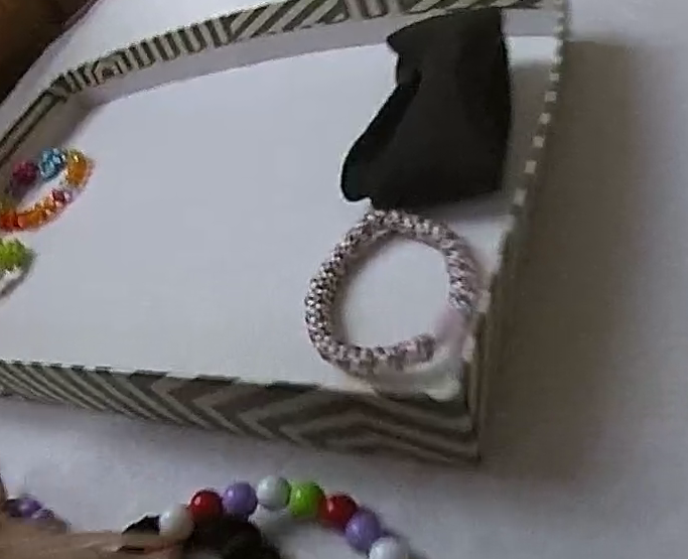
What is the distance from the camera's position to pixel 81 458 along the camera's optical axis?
0.196 m

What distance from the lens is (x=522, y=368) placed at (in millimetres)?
162

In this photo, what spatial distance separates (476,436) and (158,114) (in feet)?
0.949

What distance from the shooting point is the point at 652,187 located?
19.1cm

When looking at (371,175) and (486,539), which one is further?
(371,175)

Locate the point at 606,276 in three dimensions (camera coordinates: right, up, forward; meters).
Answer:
(0.077, 0.004, 0.173)

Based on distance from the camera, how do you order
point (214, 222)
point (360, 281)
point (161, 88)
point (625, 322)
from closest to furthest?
point (625, 322) < point (360, 281) < point (214, 222) < point (161, 88)

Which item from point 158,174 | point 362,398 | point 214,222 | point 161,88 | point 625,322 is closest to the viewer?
point 362,398

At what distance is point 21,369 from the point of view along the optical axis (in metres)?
0.185

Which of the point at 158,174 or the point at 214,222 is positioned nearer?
the point at 214,222

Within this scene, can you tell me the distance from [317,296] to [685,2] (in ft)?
0.841

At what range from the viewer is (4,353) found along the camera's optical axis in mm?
256

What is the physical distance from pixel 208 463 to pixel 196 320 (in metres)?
0.058

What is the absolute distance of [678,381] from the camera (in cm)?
14.4

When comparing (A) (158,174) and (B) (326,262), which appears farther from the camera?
(A) (158,174)

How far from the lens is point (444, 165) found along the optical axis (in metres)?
0.193

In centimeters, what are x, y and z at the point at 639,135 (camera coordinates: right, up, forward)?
(10.7, 6.0, 21.1)

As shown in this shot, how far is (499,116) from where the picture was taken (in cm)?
20.5

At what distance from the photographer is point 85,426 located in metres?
0.205

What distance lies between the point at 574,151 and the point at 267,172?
0.124m

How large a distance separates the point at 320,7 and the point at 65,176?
165mm

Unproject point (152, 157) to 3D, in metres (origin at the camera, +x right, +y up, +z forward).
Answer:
(-0.100, 0.068, 0.312)

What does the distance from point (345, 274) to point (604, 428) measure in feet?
0.315
